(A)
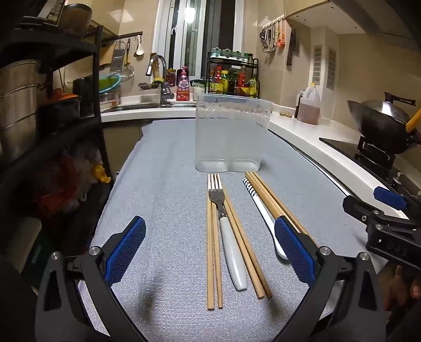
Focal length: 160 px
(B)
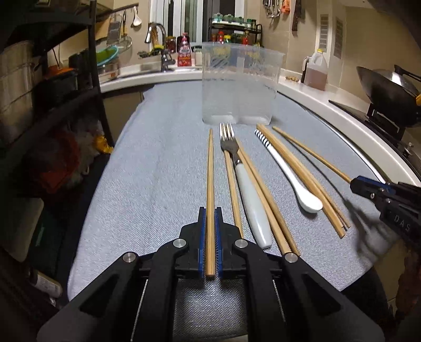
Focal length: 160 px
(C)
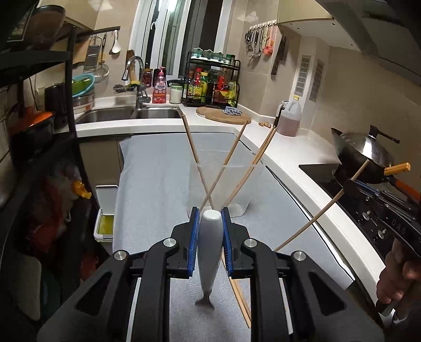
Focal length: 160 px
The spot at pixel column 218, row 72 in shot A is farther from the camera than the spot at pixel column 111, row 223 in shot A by 84.5 cm.
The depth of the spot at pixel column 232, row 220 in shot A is 21.3 cm.
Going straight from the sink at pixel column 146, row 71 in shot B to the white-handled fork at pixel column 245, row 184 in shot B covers 122.3 cm.
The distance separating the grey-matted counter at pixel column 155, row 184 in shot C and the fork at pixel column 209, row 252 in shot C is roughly 36.2 cm.
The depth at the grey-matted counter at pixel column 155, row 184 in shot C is 43.1 cm.
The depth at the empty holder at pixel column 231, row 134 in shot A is 30.9 cm.
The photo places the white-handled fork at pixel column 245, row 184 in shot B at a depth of 16.5 cm.
